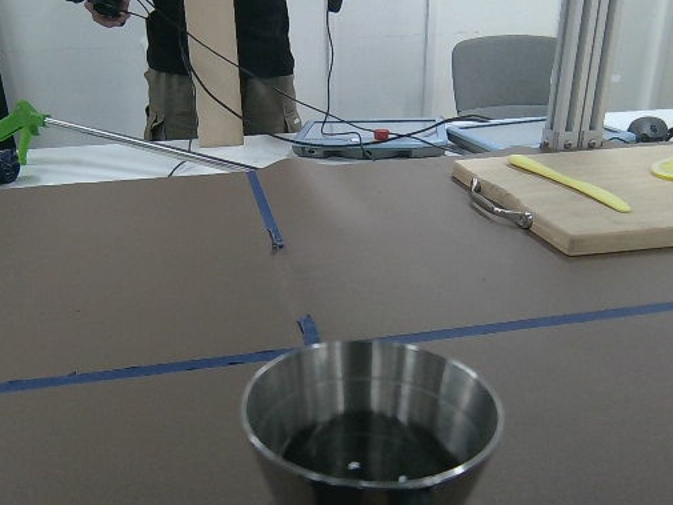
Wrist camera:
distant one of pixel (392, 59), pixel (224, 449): Pixel (392, 59).
